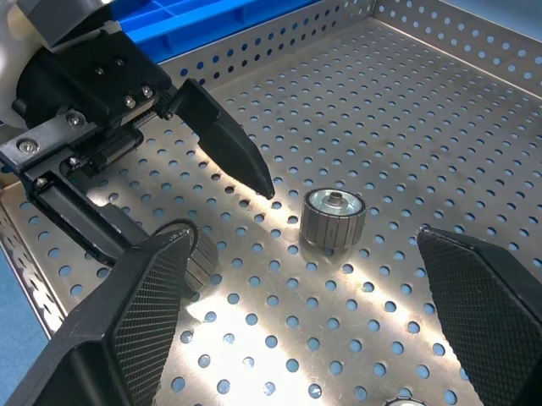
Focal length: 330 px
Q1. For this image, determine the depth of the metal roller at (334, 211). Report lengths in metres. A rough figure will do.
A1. About 0.19 m

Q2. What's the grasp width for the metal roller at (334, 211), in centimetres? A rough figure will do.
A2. About 4 cm

